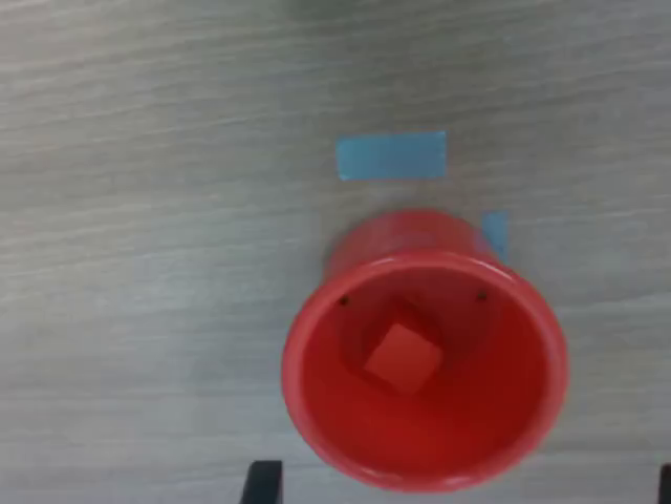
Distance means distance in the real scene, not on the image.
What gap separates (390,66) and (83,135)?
0.128 metres

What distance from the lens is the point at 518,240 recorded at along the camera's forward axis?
27.2cm

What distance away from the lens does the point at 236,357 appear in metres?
0.301

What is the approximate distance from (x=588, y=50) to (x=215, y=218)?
162 mm

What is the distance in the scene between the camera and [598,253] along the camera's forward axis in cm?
27.3

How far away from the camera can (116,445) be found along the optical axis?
32.3 centimetres

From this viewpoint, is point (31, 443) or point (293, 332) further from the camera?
point (31, 443)

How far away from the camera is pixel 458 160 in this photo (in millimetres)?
260

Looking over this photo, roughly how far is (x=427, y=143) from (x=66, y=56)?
5.73 inches

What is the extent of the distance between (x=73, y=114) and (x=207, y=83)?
0.186 feet

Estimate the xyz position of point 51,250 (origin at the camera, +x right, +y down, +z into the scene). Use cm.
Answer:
(-12.4, -0.2, 28.4)

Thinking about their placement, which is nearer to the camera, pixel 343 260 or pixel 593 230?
pixel 343 260

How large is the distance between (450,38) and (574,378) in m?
0.163

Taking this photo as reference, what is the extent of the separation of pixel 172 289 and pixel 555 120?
0.580ft

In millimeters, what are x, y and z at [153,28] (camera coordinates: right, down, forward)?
(-69, -86, 247)

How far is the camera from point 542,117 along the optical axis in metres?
0.252

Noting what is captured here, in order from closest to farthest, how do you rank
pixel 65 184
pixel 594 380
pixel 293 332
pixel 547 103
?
pixel 293 332 < pixel 547 103 < pixel 65 184 < pixel 594 380

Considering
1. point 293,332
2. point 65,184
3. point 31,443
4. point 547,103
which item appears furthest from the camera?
point 31,443

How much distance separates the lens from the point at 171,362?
0.304 meters

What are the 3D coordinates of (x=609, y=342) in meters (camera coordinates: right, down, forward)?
(0.123, 0.040, 0.289)

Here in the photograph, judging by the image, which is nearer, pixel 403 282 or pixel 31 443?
pixel 403 282

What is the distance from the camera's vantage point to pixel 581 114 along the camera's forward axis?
0.823 ft

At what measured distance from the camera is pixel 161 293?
29.0 cm
